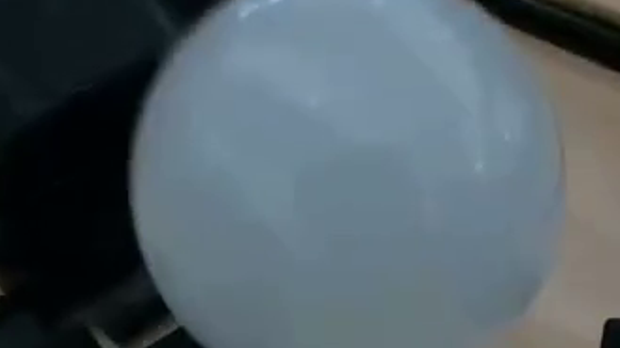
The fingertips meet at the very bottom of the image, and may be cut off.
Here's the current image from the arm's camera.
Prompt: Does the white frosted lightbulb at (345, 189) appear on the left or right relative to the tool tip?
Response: I'm going with left.

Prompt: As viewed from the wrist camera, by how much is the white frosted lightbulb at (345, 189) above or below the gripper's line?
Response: It's 0.036 m up.

